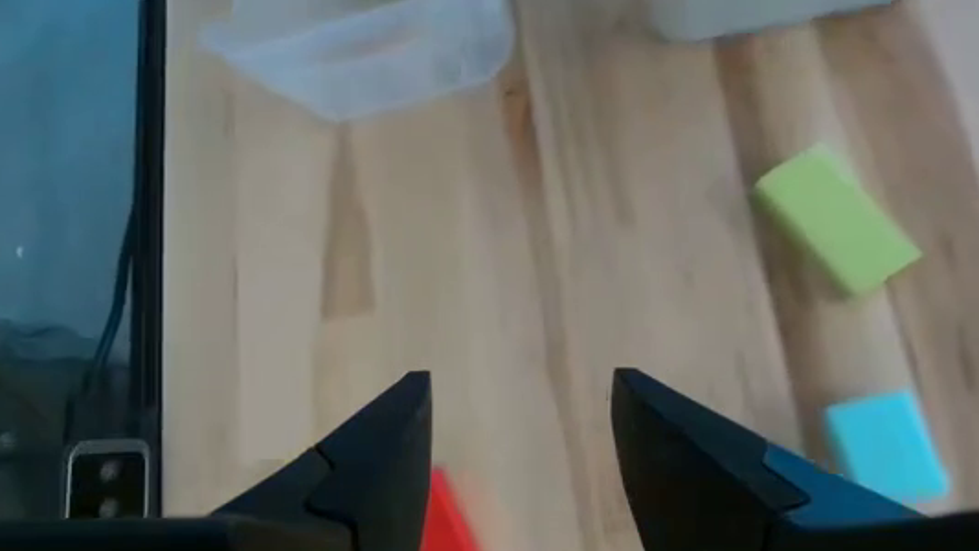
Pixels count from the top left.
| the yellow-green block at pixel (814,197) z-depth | 0.247 m |
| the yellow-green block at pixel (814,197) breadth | 0.032 m |
